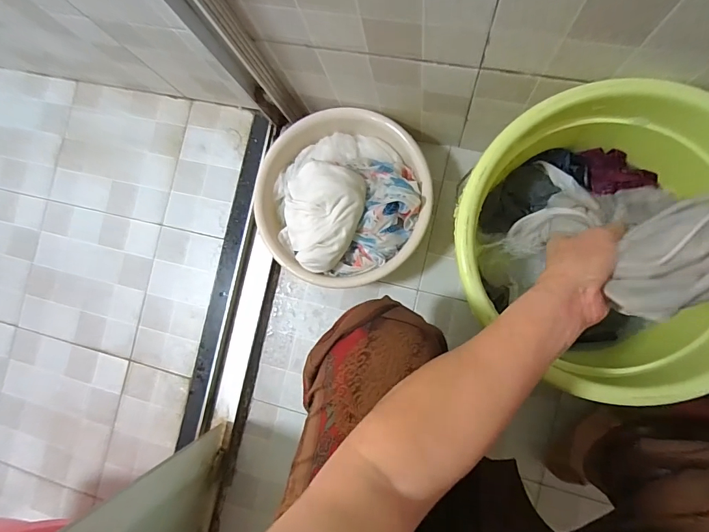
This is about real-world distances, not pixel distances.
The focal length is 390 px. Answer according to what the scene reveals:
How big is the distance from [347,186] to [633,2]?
409 millimetres

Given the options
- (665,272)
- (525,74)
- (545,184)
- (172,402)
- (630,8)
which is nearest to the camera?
(665,272)

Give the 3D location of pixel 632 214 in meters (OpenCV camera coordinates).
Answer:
(0.274, -0.050, 0.388)

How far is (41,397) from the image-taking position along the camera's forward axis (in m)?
0.871

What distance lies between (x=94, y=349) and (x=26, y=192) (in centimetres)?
39.8

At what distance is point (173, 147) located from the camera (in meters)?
0.888

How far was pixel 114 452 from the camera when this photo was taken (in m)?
0.846

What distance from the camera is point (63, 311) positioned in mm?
889

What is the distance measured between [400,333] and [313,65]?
0.461 m

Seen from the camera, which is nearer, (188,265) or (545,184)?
(545,184)

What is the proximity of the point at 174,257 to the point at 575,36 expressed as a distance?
2.656ft

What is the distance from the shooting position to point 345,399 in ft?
1.090

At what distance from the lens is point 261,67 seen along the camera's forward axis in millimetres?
625

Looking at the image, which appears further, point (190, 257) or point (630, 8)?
point (190, 257)

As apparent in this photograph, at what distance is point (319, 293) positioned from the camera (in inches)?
32.77

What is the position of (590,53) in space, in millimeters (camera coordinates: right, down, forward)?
(260, -235, 434)

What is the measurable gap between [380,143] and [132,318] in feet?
2.132

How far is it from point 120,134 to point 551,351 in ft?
3.355

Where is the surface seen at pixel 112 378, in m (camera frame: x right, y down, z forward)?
(-0.522, 0.244, 0.851)

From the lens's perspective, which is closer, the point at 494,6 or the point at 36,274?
the point at 494,6

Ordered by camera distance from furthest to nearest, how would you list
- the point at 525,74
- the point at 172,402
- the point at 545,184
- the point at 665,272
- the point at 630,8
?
1. the point at 172,402
2. the point at 545,184
3. the point at 525,74
4. the point at 630,8
5. the point at 665,272

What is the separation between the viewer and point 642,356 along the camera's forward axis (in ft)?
1.690

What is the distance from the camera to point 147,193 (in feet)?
2.885
